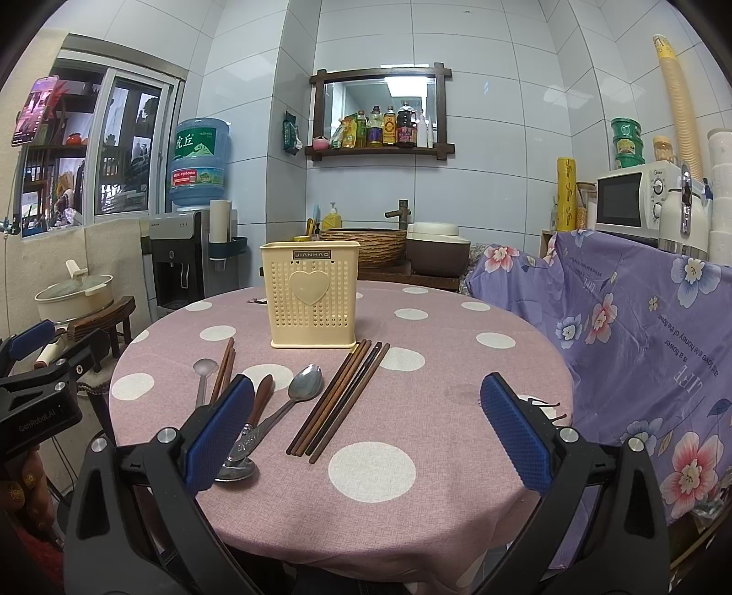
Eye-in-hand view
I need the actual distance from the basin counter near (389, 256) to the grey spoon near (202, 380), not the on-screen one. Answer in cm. 88.9 centimeters
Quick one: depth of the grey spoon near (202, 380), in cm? 30.9 centimeters
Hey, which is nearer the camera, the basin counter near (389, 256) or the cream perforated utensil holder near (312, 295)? the cream perforated utensil holder
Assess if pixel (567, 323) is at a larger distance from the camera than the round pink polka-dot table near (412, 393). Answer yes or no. yes
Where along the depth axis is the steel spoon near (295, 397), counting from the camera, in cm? 29.3 centimeters
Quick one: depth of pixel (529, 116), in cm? 109.6 centimeters
